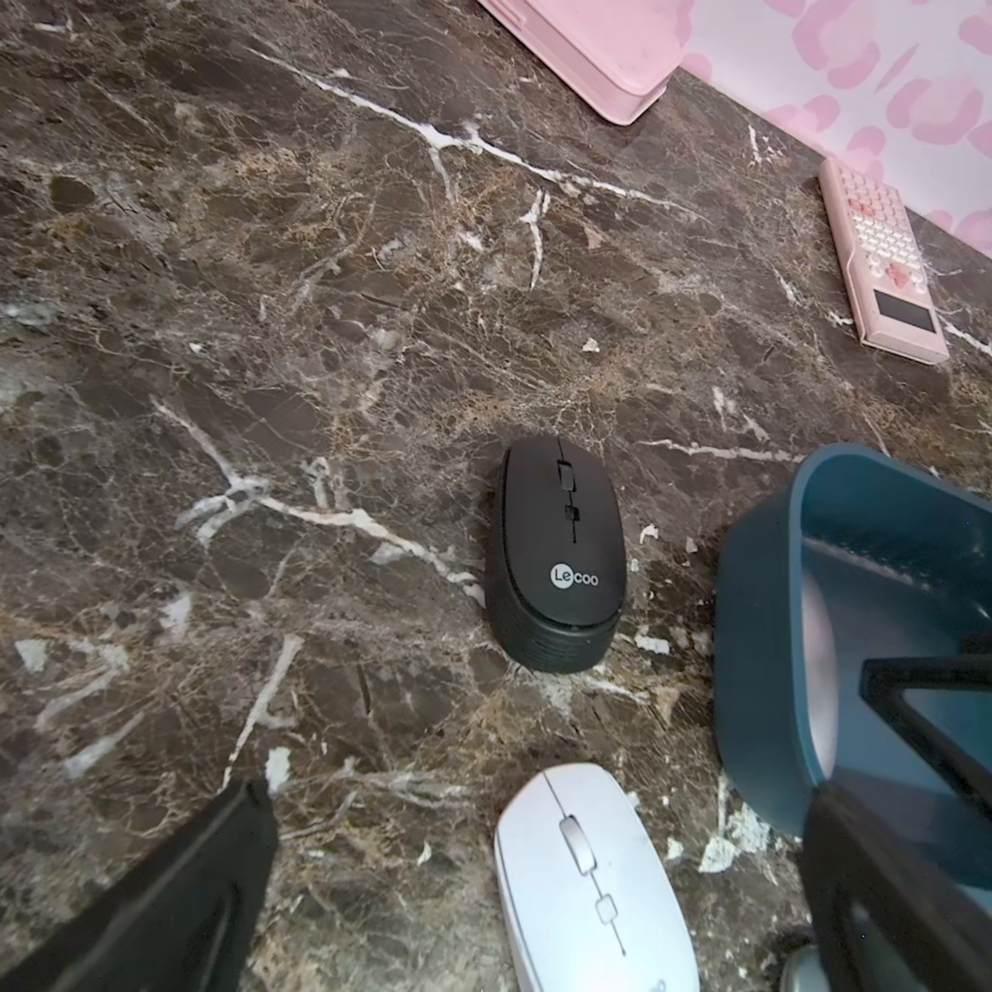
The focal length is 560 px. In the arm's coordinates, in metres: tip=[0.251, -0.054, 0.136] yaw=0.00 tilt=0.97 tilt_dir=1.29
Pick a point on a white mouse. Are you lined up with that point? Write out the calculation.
White mouse: pixel (598, 932)
Going straight down, the gripper lands at: (405, 793)
Error right in the picture ~ 0.061 m
Error up in the picture ~ -0.038 m
Picture right, in the arm's axes = (cos(yaw), sin(yaw)) = (cos(0.00), sin(0.00)) = (1.000, 0.000)
Picture up, in the arm's axes = (-sin(yaw), cos(yaw)) = (0.000, 1.000)
Move = error right * picture right + error up * picture up = 0.061 * (1.000, 0.000) + (-0.038) * (0.000, 1.000) = (0.061, -0.038) m
New position = tip + move = (0.251, -0.054) + (0.061, -0.038) = (0.312, -0.092) m
Length of the move = sqrt(0.061**2 + (-0.038)**2) = 0.072 m
Lined up (within 0.02 m)? 0.072 >= 0.02, so no
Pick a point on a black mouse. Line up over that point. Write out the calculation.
Black mouse: pixel (554, 542)
Going straight down, the gripper lands at: (405, 793)
Error right in the picture ~ 0.044 m
Error up in the picture ~ 0.083 m
Picture right, in the arm's axes = (cos(yaw), sin(yaw)) = (cos(0.00), sin(0.00)) = (1.000, 0.000)
Picture up, in the arm's axes = (-sin(yaw), cos(yaw)) = (0.000, 1.000)
Move = error right * picture right + error up * picture up = 0.044 * (1.000, 0.000) + 0.083 * (0.000, 1.000) = (0.044, 0.083) m
New position = tip + move = (0.251, -0.054) + (0.044, 0.083) = (0.295, 0.029) m
Length of the move = sqrt(0.044**2 + 0.083**2) = 0.094 m
Lined up before the move (within 0.02 m)? 0.094 >= 0.02, so no
